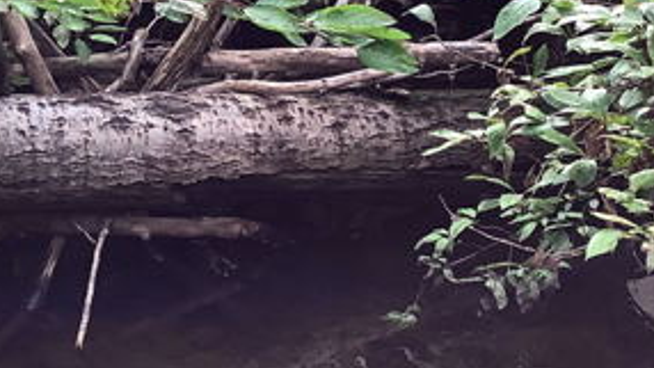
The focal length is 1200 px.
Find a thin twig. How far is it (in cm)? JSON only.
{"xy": [92, 282], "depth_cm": 240.4}
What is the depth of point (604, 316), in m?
2.593
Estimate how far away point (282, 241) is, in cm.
282.0
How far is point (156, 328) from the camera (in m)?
2.675
